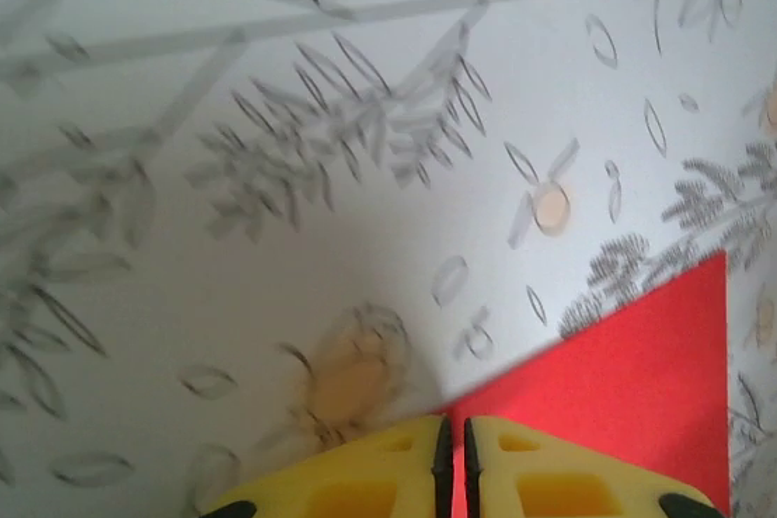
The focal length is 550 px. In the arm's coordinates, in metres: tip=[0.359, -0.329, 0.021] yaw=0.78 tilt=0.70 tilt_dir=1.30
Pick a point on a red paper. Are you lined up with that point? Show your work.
Red paper: pixel (624, 381)
Where the gripper would land if lowered vertically: (446, 432)
Offset right in the picture ≈ 0.051 m
Offset up in the picture ≈ -0.003 m
Picture right, in the arm's axes = (cos(yaw), sin(yaw)) = (cos(0.78), sin(0.78)) = (0.711, 0.703)
Picture up, in the arm's axes = (-sin(yaw), cos(yaw)) = (-0.703, 0.711)
Move = offset right · picture right + offset up · picture up = 0.051 · (0.711, 0.703) + (-0.003) · (-0.703, 0.711) = (0.038, 0.034) m
Goal = tip + move = (0.359, -0.329) + (0.038, 0.034) = (0.397, -0.295) m
Length of the move = √(0.038² + 0.034²) = 0.051 m
Lined up (within 0.02 m)? 0.051 ≥ 0.02, so no
